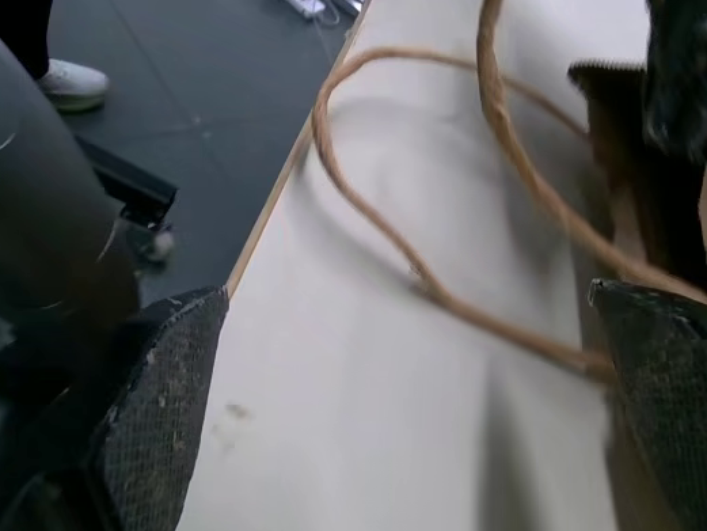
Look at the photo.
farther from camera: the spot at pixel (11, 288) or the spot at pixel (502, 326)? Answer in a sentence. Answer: The spot at pixel (11, 288) is the more distant one.
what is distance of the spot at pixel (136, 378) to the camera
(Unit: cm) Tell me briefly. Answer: Roughly 6.6 cm.
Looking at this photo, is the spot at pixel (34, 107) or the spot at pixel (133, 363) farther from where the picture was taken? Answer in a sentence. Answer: The spot at pixel (34, 107) is farther.
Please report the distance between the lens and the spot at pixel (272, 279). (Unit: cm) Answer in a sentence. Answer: It's about 12.7 cm away.
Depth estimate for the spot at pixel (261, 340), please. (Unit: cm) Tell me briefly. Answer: Looks like 11.8 cm.
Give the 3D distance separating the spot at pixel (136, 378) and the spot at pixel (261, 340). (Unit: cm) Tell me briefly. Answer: Somewhere around 5.2 cm.
